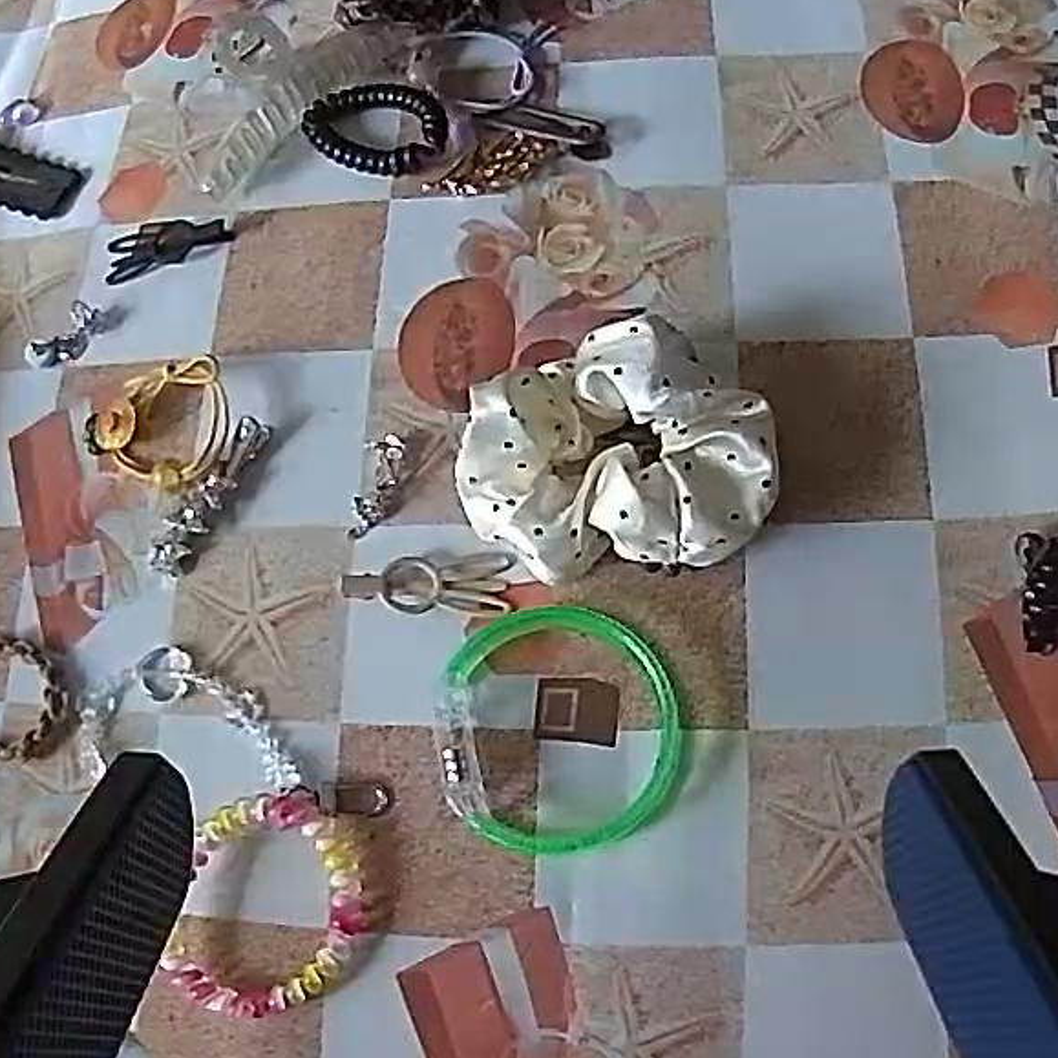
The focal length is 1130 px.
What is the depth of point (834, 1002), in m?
0.297
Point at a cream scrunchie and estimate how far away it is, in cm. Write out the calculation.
Location: (547, 497)
Opposite edges: (455, 464), (773, 430)
Size in the image = √((773 - 455)² + (464 - 430)²) = 320 px
Real size ≈ 9.5 cm
Depth = focal length · real size / size in the image = 1130 · 9.5 / 320 = 33.5 cm
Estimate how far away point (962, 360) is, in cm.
36.3
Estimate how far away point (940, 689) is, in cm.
32.6
